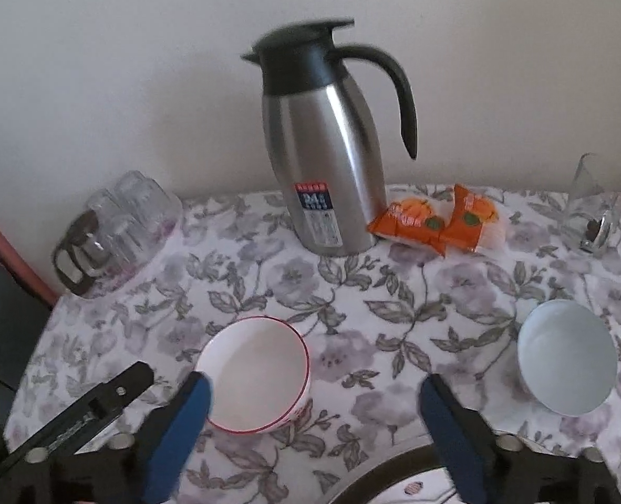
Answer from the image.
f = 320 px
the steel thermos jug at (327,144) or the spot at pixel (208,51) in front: the steel thermos jug at (327,144)
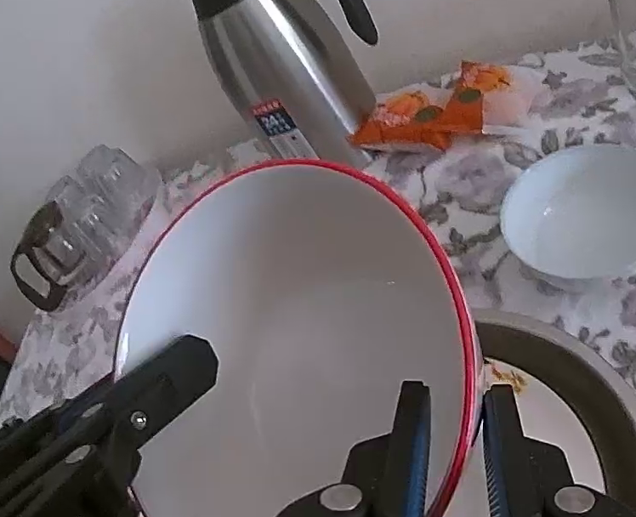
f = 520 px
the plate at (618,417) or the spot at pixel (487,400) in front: the spot at pixel (487,400)
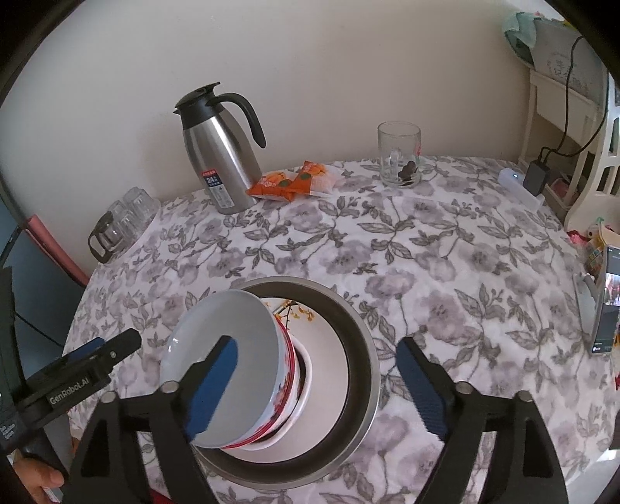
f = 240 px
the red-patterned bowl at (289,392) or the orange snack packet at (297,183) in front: the red-patterned bowl
